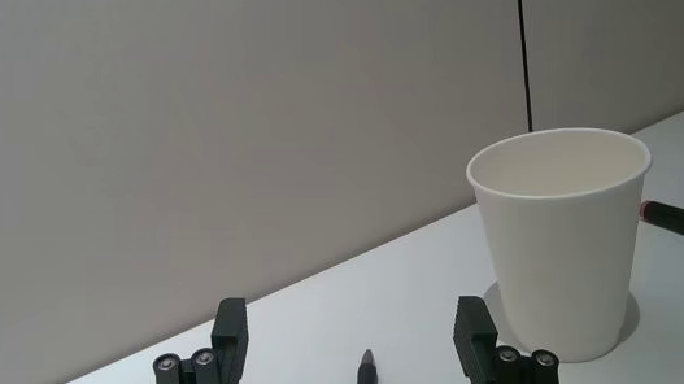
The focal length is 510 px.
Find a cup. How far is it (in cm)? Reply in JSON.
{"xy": [547, 276], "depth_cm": 26.3}
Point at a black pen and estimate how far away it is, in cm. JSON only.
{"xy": [367, 375], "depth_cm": 30.4}
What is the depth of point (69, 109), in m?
0.333
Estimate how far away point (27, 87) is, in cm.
31.9
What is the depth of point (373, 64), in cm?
40.5
